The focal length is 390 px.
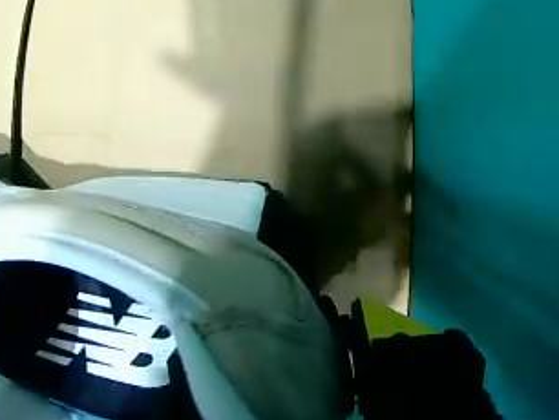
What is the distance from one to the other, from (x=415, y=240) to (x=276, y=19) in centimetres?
12.3

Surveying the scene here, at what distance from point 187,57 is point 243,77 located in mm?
30

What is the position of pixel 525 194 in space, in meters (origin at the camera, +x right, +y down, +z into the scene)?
(0.060, -0.002, 0.081)

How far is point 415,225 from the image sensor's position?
6.72 inches

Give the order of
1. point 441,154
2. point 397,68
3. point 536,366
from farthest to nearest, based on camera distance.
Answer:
1. point 397,68
2. point 441,154
3. point 536,366

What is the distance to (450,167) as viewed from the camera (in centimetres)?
13.0

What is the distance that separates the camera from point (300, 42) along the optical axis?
0.548 feet

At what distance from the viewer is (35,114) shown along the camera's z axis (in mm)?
179

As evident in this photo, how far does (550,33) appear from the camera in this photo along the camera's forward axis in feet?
0.206

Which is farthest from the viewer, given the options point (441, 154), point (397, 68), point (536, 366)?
point (397, 68)

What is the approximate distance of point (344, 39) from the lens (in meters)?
0.166

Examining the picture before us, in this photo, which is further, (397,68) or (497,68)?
(397,68)

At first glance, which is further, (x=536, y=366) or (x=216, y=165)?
(x=216, y=165)

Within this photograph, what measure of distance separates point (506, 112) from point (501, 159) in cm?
1.3

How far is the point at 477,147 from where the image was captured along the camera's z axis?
0.349ft

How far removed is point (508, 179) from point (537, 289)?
0.031 metres

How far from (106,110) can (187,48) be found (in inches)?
2.01

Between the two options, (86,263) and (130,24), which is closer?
(86,263)

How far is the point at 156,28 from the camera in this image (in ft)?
0.557

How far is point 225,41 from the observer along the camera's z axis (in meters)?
0.169

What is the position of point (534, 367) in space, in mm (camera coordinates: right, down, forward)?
(60, 42, 75)

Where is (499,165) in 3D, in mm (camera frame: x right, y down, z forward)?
(60, -11, 94)

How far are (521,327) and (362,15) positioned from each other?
150mm
